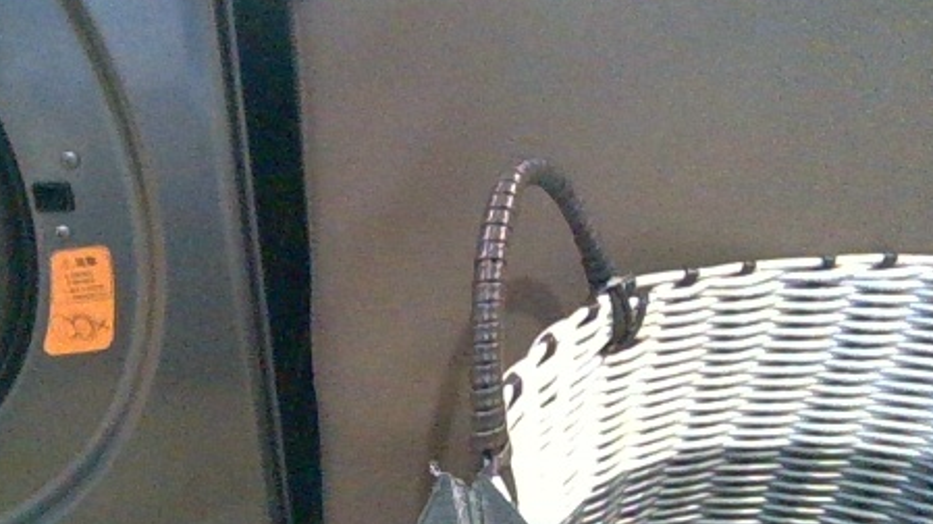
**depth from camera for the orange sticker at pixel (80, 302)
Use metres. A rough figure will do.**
0.42 m

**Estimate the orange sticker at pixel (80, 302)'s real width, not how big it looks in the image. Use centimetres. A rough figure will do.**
3 cm

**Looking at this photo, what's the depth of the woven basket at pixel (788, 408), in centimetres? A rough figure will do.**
45 cm

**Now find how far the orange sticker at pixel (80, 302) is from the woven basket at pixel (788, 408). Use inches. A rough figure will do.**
15 in

